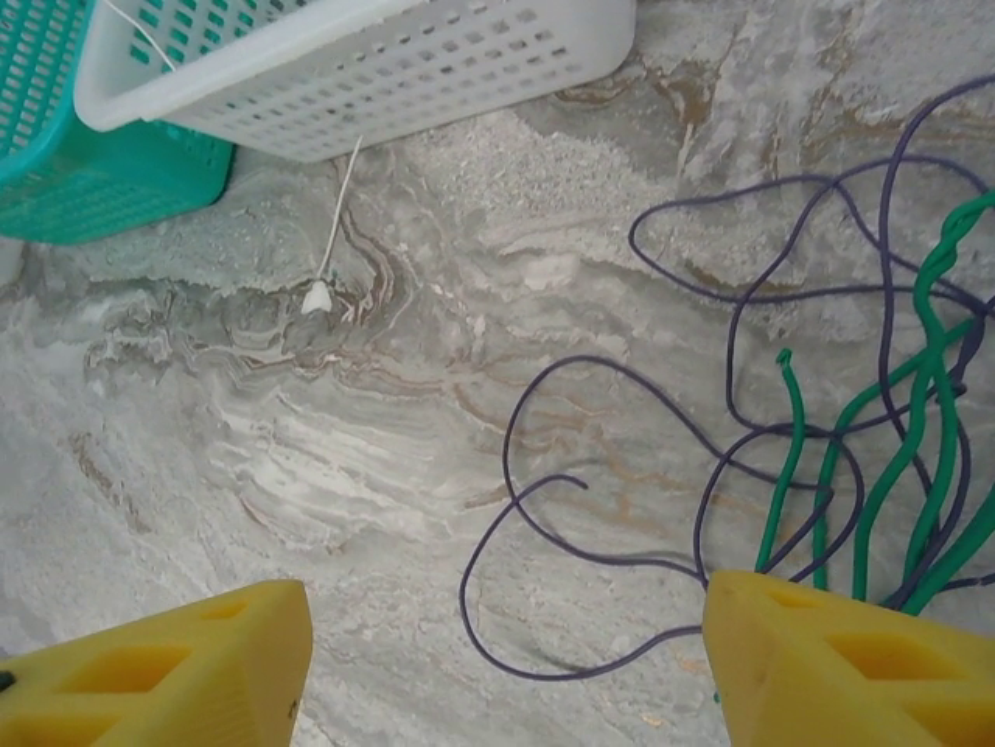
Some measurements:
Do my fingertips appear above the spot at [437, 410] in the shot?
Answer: no
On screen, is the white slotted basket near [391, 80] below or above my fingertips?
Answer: above
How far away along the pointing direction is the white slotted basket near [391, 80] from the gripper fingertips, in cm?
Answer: 19.7
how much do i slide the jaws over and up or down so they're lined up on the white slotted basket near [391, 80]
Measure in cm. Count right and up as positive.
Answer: [-4.3, +7.5]
